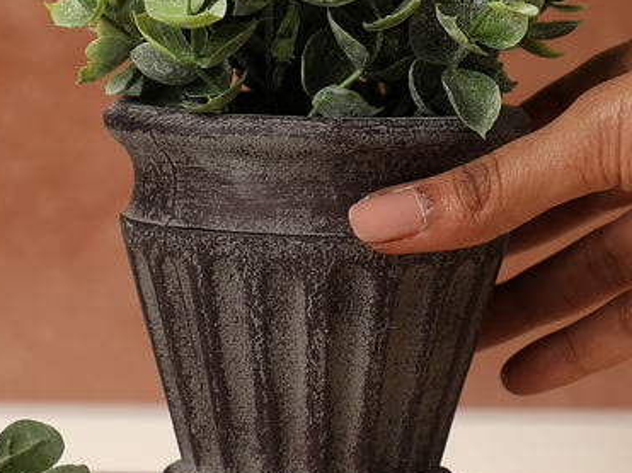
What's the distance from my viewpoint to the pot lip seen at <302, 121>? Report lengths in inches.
Approx. 18.2 inches
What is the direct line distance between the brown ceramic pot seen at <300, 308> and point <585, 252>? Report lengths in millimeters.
Approx. 173 millimeters
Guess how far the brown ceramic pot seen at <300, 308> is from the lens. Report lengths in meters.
Approx. 0.476 meters
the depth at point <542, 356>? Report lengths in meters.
Approx. 0.606 meters
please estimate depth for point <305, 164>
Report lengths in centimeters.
Approx. 46.8 centimeters
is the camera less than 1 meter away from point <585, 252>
Yes
